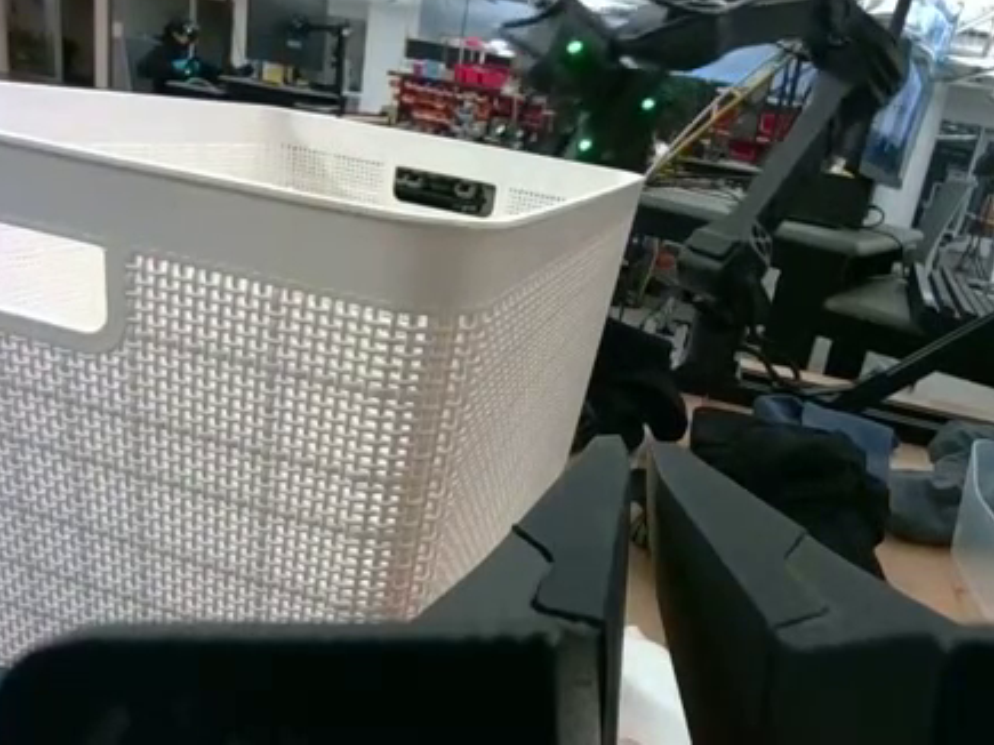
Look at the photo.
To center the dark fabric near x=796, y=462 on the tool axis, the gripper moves 13.9 centimeters right and 19.1 centimeters down.
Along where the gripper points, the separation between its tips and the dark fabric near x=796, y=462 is 34.1 centimeters.
